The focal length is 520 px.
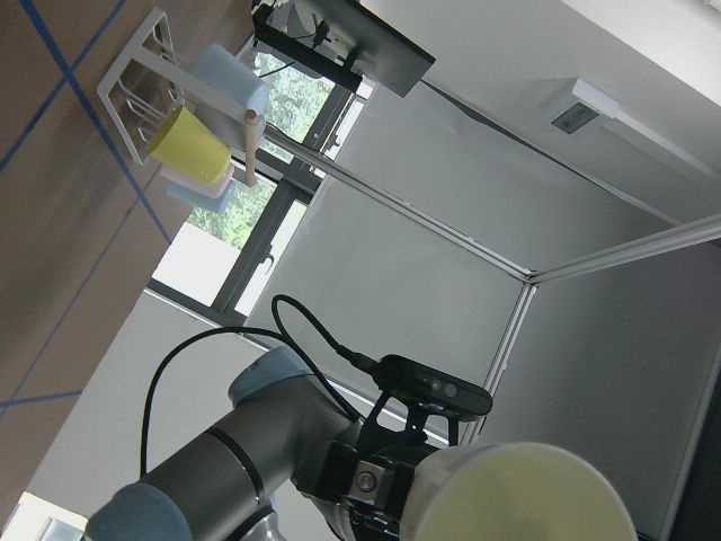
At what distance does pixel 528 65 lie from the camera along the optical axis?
2.51 m

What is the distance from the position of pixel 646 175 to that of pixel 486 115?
0.92 metres

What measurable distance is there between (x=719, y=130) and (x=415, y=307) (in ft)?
5.28

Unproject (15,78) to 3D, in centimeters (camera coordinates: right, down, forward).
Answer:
(-31.1, -17.6, 46.8)

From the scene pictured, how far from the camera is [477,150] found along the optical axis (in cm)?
293.7

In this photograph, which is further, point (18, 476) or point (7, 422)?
point (18, 476)

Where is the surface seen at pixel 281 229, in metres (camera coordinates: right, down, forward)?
(-0.428, -0.237, 2.802)

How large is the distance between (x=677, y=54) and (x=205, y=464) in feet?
8.28

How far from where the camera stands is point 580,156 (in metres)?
2.94

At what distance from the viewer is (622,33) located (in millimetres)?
2150

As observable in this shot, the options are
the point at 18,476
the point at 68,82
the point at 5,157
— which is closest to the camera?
the point at 5,157

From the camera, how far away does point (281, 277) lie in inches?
103.58

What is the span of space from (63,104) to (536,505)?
1.933 ft

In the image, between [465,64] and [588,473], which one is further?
[465,64]

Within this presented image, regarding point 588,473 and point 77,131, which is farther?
point 77,131

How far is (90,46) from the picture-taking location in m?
0.55

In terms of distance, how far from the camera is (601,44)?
2.22 meters

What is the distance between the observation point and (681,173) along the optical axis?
2654 millimetres

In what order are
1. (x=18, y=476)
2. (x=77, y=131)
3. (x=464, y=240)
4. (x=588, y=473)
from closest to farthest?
(x=588, y=473) < (x=77, y=131) < (x=18, y=476) < (x=464, y=240)

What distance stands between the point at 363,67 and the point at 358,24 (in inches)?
11.85

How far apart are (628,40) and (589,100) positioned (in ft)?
1.07

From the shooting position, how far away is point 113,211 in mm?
846

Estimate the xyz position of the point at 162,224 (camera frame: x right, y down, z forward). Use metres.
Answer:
(-0.436, -0.107, 1.151)
